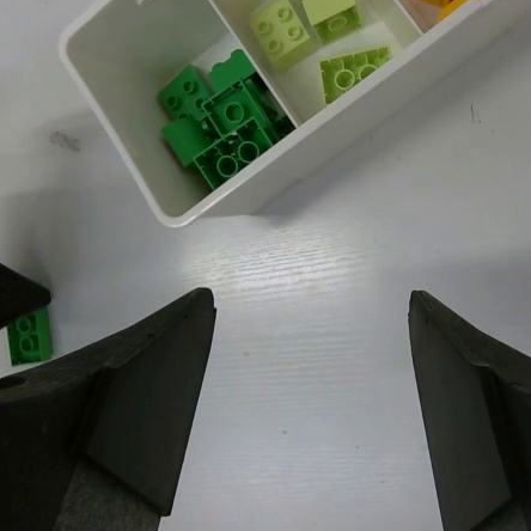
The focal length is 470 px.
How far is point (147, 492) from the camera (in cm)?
9.7
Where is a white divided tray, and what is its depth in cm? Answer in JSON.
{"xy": [179, 11], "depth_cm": 30.5}
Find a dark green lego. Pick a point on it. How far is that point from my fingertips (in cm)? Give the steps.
Where the fingertips would meet: pixel (309, 301), depth ≈ 14.9 cm
Dark green lego: pixel (31, 346), depth ≈ 37.2 cm
Forward = object depth − fingertip depth = 37.2 − 14.9 = 22.3 cm
Right of the fingertips ≈ -23.1 cm
Down from the fingertips ≈ 6.6 cm
Straight-line distance = √(forward² + right² + down²) = √(22.3² + (-23.1)² + 6.6²) = 32.8 cm
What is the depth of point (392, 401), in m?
0.32
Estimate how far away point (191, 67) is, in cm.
33.9
